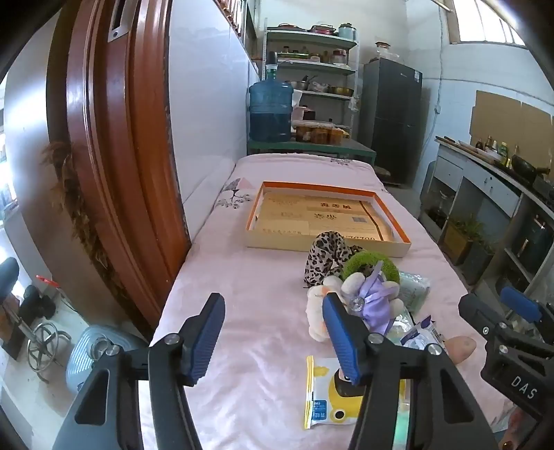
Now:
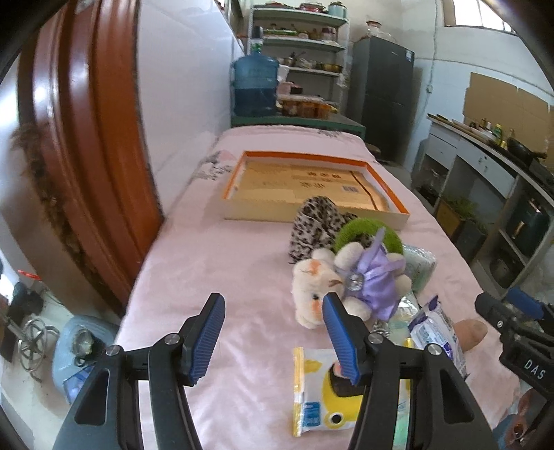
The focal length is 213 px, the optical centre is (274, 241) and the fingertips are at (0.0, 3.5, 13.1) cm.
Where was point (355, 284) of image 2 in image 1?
[357, 306]
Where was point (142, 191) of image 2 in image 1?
[173, 219]
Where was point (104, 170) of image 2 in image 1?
[142, 200]
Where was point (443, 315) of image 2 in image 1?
[434, 332]
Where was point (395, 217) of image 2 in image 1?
[398, 246]
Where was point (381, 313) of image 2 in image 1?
[378, 329]
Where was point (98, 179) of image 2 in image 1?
[136, 208]
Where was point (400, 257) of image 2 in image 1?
[394, 284]
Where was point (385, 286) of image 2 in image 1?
[381, 308]
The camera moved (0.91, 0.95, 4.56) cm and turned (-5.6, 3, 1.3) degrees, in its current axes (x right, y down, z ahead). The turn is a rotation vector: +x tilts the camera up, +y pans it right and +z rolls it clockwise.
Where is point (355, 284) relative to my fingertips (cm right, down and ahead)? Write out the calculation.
Match in image 1: (357, 306)
Lens distortion: too large to triangulate
Depth ≈ 16.3 cm
Right of the camera ≈ 6.5 cm
Down from the camera ≈ 3.5 cm
From the fingertips = (right, down, depth) - fingertips = (6.5, 3.5, 16.3) - (0.0, 3.5, 13.1) = (6.5, 0.0, 3.2) cm
Is that point where the fingertips would close? no
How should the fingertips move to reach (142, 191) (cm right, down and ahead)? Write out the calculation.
Match in image 1: (173, 219)
Lens distortion: too large to triangulate
Depth ≈ 26.0 cm
Right of the camera ≈ -19.3 cm
Down from the camera ≈ -7.4 cm
From the fingertips = (right, down, depth) - fingertips = (-19.3, -7.4, 26.0) - (0.0, 3.5, 13.1) = (-19.3, -10.9, 12.9) cm
Is that point where the fingertips would close? no
